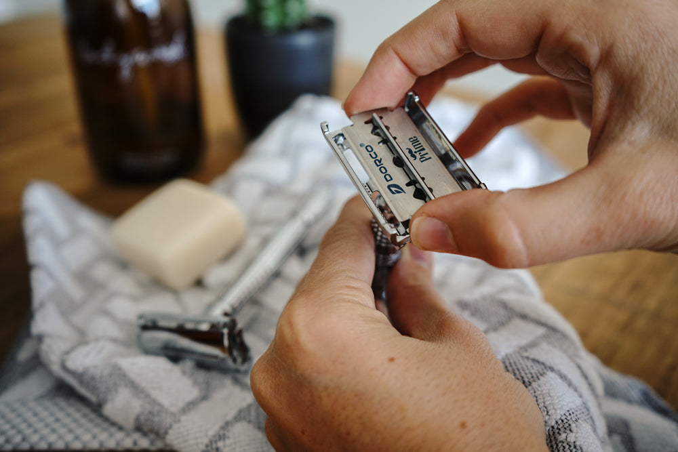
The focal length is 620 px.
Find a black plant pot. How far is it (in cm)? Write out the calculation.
Pixel: (276, 67)
Endpoints: (233, 95), (333, 29)
Apparent size = √((333 − 233)² + (95 − 29)²) = 120 px
Actual size ≈ 7.1 cm
Depth = focal length × actual size ÷ apparent size = 620 × 7.1 ÷ 120 = 36.7 cm
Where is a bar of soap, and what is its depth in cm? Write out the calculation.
Pixel: (178, 232)
Endpoints: (116, 247), (242, 215)
Apparent size = √((242 − 116)² + (247 − 215)²) = 130 px
Actual size ≈ 5.9 cm
Depth = focal length × actual size ÷ apparent size = 620 × 5.9 ÷ 130 = 28.1 cm
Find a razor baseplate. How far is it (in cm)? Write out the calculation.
Pixel: (399, 163)
Endpoints: (323, 121), (440, 196)
Apparent size = √((440 − 323)² + (196 − 121)²) = 139 px
Actual size ≈ 4.5 cm
Depth = focal length × actual size ÷ apparent size = 620 × 4.5 ÷ 139 = 20.1 cm
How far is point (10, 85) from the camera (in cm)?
43.9
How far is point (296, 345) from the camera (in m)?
0.18
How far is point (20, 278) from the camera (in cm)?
29.2
